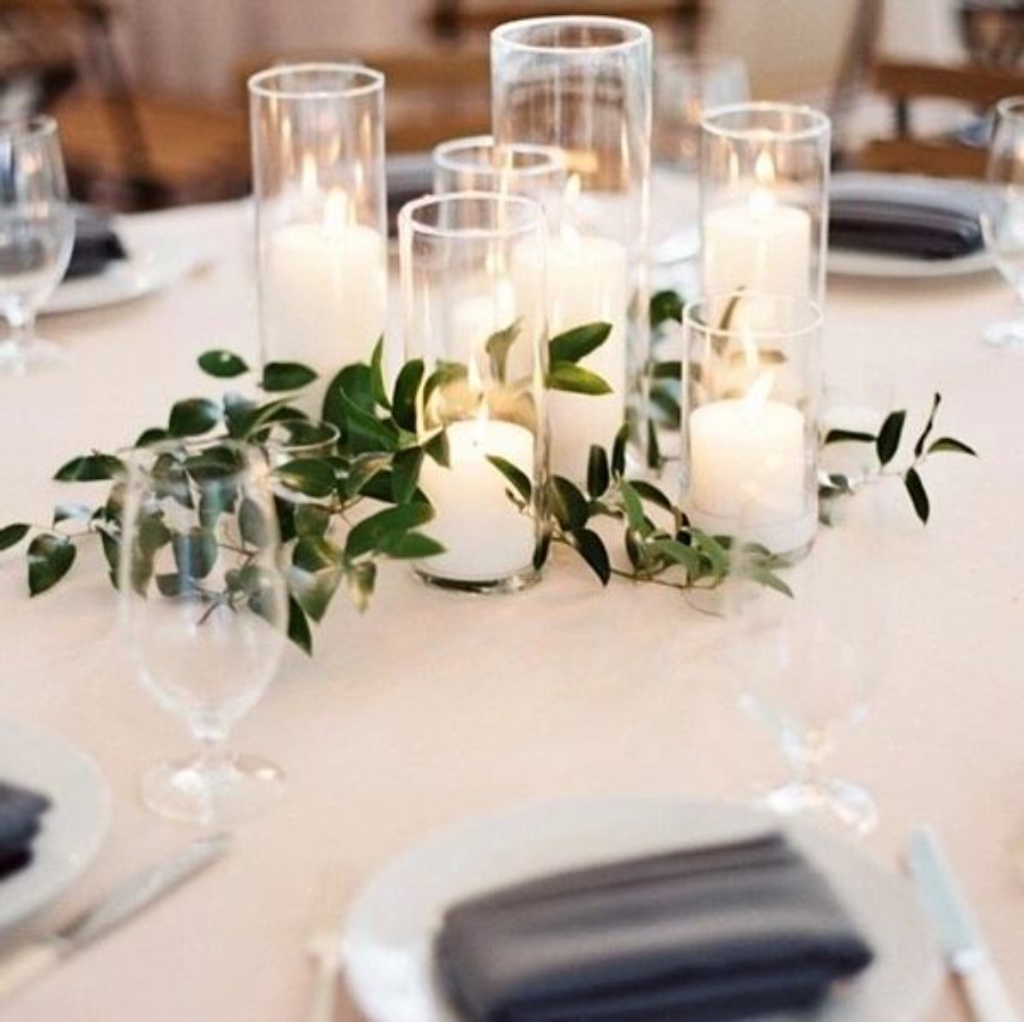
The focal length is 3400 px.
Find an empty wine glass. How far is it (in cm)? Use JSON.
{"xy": [203, 615], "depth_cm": 183.1}
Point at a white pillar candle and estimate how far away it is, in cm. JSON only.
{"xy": [579, 304], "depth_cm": 214.2}
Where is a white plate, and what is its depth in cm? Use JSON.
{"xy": [128, 275], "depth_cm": 258.7}
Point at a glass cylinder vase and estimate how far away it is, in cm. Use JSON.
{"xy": [594, 205], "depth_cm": 219.1}
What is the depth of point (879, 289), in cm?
257.2
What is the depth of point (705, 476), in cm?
207.7
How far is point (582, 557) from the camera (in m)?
2.071
